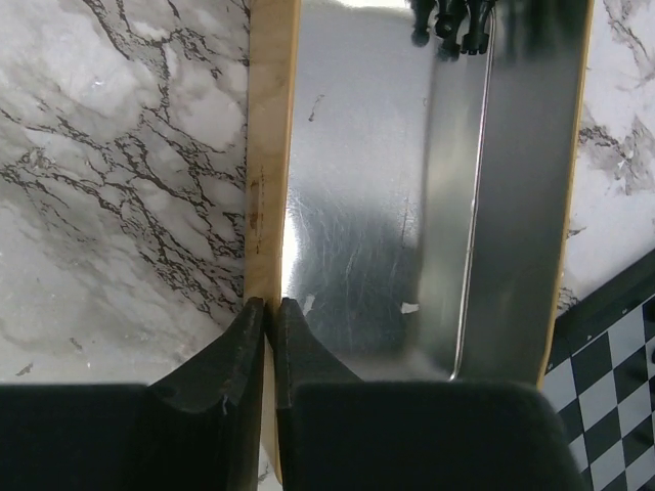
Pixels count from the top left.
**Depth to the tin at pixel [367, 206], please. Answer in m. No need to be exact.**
~0.20 metres

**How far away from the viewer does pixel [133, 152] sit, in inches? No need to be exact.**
~6 inches

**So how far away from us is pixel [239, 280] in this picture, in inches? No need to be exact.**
~7 inches

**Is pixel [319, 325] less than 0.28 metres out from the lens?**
yes

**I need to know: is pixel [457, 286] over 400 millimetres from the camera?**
no

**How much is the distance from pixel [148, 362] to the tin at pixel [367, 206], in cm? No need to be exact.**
~11 centimetres

